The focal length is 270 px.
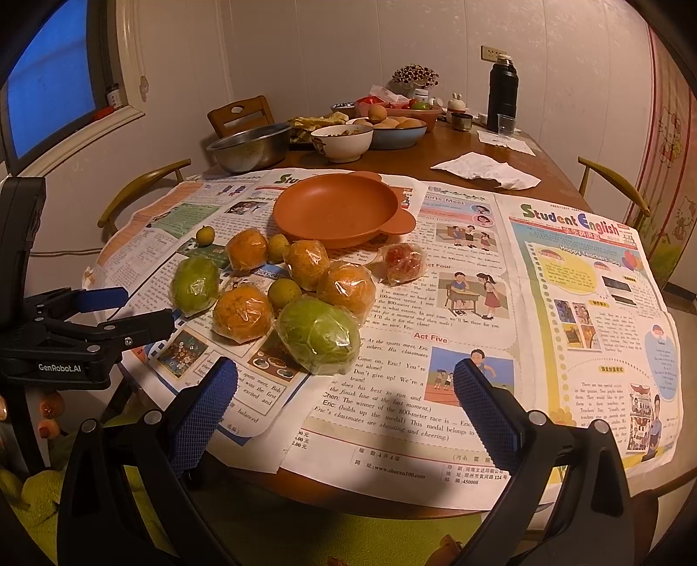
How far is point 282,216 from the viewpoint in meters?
0.279

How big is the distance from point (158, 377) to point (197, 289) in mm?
78

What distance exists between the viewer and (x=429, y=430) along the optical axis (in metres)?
0.129

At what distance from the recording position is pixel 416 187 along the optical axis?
0.332 metres

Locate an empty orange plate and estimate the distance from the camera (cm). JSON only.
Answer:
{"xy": [337, 209], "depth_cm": 30.5}

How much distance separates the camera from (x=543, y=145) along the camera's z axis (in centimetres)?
88.2

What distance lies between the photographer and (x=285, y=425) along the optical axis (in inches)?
5.35

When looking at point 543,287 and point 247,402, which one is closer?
point 247,402

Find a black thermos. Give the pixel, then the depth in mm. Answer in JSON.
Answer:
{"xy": [503, 94], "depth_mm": 574}

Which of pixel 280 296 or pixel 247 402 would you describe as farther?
pixel 280 296

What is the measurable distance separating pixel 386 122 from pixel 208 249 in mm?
456

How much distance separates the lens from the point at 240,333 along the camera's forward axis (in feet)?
0.555

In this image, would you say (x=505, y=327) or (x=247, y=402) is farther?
(x=505, y=327)

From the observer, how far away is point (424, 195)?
0.325 meters

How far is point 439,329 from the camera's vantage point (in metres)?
0.180

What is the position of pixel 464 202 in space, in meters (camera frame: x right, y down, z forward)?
(0.157, -0.112, 0.314)

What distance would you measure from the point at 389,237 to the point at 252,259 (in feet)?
0.436

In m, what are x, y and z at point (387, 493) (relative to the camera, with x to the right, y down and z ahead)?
(0.022, 0.105, 0.106)

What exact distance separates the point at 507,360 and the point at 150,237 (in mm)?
465
